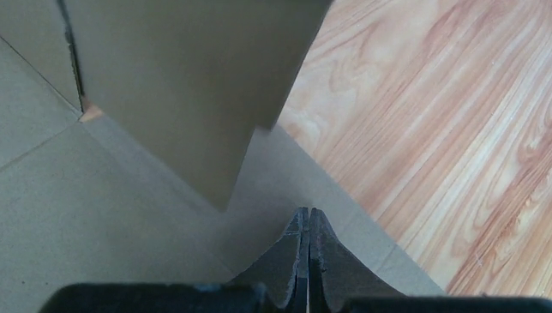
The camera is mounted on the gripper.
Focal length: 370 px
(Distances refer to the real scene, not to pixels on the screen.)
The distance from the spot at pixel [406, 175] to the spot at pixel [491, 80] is ninety-three millimetres.
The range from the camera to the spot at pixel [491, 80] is two hundred eleven millimetres.
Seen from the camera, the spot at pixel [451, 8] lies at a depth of two hundred twenty millimetres.
